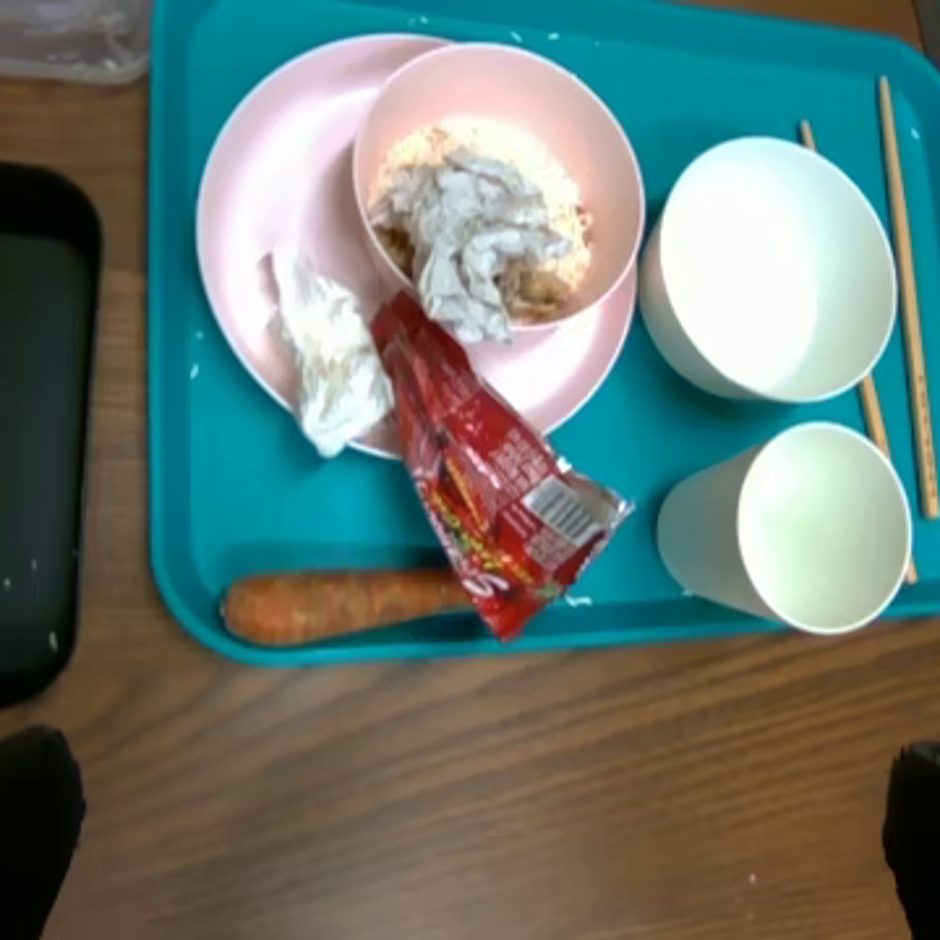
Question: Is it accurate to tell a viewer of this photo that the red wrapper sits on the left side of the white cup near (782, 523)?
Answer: Yes.

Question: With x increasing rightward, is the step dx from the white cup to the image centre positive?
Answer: No.

